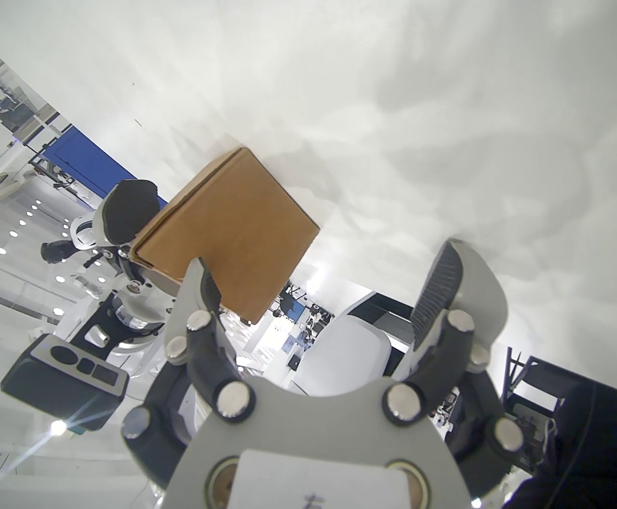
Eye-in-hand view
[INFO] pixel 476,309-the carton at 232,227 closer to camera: pixel 476,309
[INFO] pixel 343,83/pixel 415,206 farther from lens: pixel 415,206
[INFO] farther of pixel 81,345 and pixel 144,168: pixel 144,168
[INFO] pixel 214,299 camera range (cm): 10.3
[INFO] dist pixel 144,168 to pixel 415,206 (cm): 43.9
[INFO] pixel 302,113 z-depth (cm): 8.1
